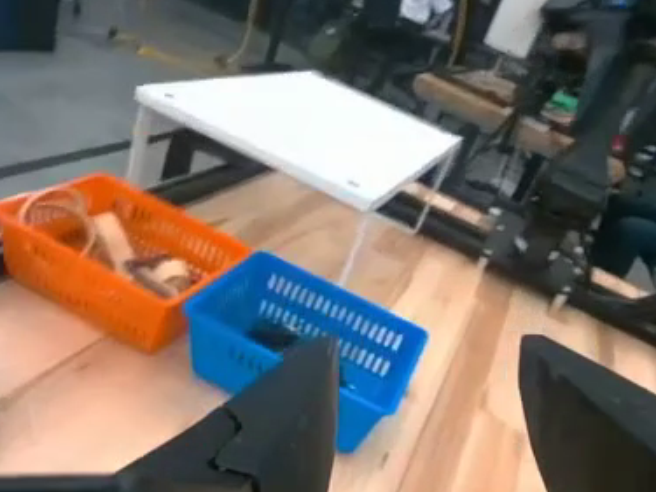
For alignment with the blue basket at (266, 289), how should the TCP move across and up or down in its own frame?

Left by 10.9 cm; down by 12.7 cm.

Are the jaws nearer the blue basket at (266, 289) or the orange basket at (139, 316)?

The orange basket.

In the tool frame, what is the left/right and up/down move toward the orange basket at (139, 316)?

Left by 17.6 cm; down by 10.9 cm.

